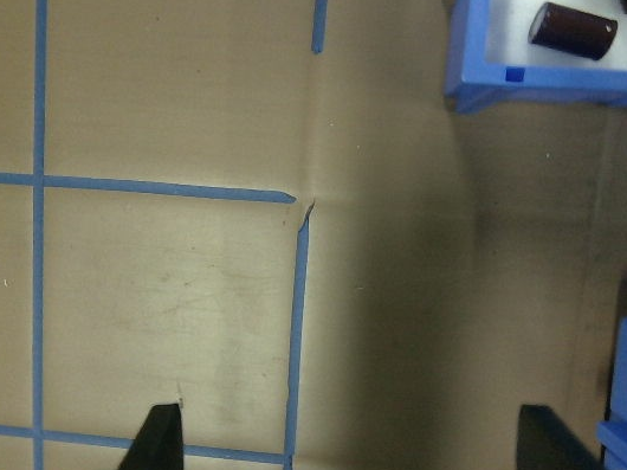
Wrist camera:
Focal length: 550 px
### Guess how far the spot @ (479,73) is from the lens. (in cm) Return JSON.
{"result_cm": 36.0}

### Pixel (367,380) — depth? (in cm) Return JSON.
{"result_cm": 47.9}

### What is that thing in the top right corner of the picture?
It's a blue plastic bin with a light interior and a dark cylindrical object in it.

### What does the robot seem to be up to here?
Possibly picking or sorting small items

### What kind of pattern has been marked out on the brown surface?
A grid of blue lines

